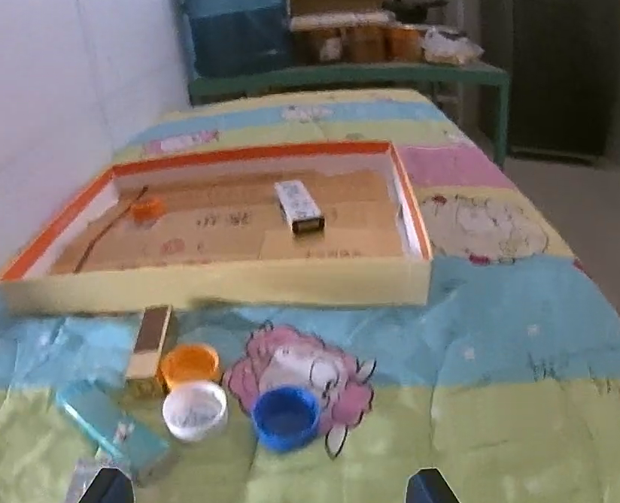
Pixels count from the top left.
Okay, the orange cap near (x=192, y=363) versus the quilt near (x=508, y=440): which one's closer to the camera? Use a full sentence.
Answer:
Checking the orange cap near (x=192, y=363) against the quilt near (x=508, y=440), the one with less depth is the quilt.
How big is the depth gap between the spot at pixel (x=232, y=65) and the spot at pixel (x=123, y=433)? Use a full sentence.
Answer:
Depth-wise, the spot at pixel (x=232, y=65) exceeds the spot at pixel (x=123, y=433) by 92.6 centimeters.
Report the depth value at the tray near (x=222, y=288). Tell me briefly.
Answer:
The depth at the tray near (x=222, y=288) is 27.5 centimeters.
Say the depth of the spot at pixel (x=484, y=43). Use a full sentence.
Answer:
From the lens, the spot at pixel (x=484, y=43) is about 199.9 centimeters away.
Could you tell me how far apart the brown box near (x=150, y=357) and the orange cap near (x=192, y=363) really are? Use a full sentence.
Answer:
A straight line from the brown box near (x=150, y=357) to the orange cap near (x=192, y=363) would be 2.3 centimeters long.
